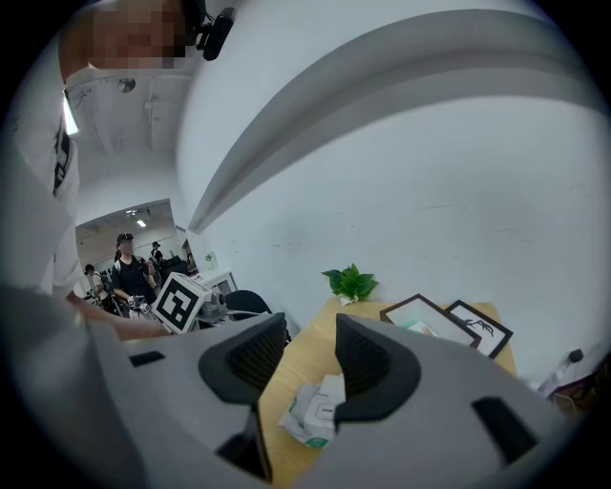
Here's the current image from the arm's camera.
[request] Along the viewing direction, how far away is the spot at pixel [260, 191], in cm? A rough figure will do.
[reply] 76 cm.
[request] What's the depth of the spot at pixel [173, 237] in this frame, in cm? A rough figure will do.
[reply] 413 cm.
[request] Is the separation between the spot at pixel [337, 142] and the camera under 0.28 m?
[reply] No.
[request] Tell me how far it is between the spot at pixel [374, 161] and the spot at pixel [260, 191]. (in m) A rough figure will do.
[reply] 0.61 m.
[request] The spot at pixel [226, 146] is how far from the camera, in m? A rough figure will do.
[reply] 0.57 m.
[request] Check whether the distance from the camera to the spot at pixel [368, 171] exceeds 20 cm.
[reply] Yes.
